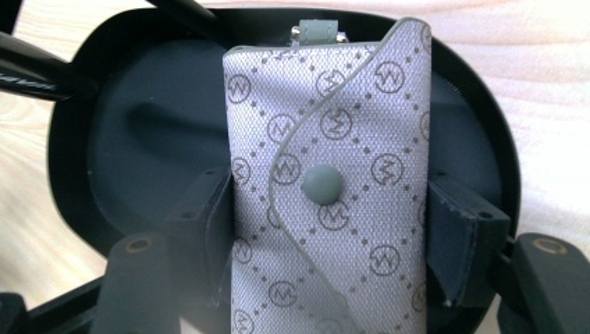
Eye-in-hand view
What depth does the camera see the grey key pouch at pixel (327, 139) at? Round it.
8 cm.
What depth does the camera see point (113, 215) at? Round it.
22 cm.
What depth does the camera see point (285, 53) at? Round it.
8 cm.
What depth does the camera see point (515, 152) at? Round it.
9 cm.
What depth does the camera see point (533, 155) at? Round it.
11 cm.
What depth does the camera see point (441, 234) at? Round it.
8 cm.
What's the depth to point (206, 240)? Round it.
7 cm.
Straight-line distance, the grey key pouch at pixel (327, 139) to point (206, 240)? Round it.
4 cm.
